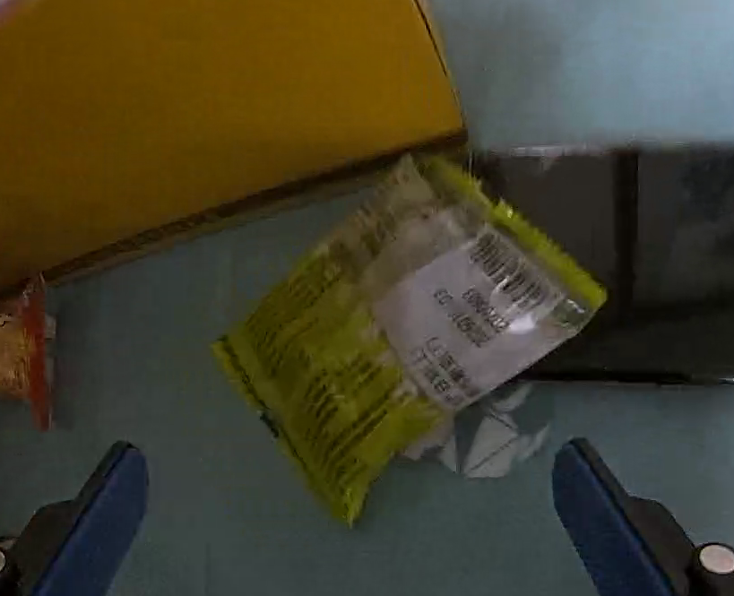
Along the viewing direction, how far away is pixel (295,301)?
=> 16.7 cm
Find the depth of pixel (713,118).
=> 15.0 cm
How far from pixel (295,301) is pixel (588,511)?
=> 10.6 cm
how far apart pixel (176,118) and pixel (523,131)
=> 11.0 cm
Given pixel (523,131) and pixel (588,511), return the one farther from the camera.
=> pixel (523,131)
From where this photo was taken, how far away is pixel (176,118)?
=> 14.2 cm
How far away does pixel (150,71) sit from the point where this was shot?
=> 12.3 cm
